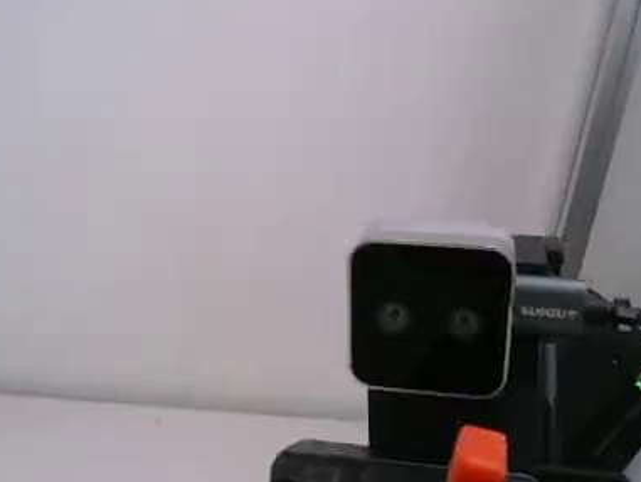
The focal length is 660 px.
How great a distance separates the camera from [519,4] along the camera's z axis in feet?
2.61

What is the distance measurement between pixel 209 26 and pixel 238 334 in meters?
0.40

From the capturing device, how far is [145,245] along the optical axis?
87.6cm

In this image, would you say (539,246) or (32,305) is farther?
(32,305)

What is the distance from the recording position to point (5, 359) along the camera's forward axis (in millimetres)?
917

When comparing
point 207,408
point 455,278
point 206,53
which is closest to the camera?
point 455,278

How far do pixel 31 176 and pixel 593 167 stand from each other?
699mm

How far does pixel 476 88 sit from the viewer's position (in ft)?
2.71

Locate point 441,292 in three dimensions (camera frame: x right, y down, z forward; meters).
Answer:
(0.031, 0.013, 0.164)

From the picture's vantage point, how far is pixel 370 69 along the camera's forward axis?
0.82 metres

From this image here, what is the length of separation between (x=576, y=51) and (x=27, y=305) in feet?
2.54

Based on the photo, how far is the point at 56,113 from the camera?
2.693 ft

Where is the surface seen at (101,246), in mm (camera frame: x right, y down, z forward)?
(-276, 9, 874)

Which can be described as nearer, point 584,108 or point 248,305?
point 584,108

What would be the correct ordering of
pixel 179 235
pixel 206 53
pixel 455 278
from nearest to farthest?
pixel 455 278
pixel 206 53
pixel 179 235

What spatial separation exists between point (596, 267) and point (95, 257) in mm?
665

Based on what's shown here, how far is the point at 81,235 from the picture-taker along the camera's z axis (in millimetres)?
868

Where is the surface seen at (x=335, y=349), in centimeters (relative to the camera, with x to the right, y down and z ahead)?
(2.2, 15.4, 92.8)

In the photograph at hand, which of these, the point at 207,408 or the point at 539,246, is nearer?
the point at 539,246

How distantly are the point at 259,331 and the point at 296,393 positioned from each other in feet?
0.36

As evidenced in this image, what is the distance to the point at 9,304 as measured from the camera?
0.89 metres

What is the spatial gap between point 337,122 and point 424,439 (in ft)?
2.24

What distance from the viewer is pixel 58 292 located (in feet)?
2.92
